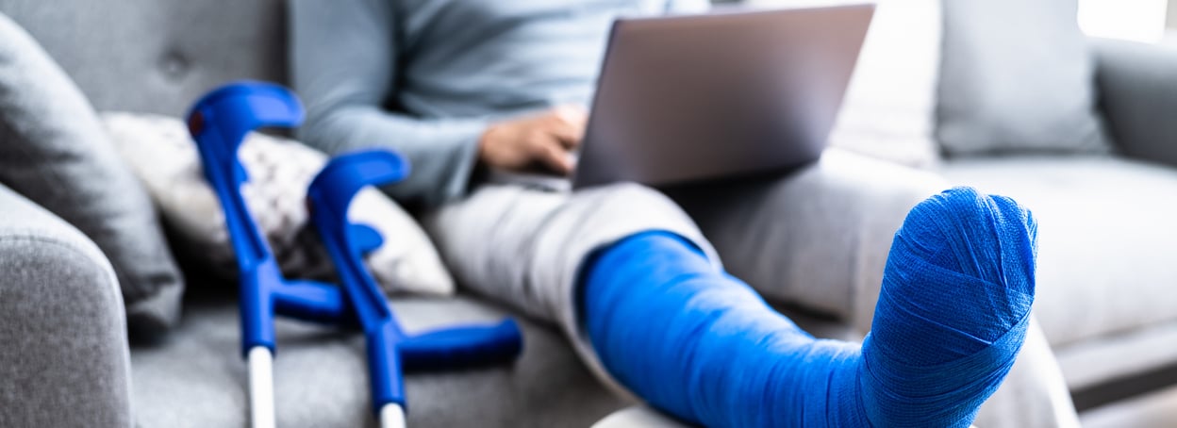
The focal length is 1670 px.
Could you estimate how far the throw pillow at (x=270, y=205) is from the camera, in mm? 1925
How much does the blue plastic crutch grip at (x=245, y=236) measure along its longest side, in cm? 29.7
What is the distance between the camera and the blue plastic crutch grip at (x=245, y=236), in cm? 183.0
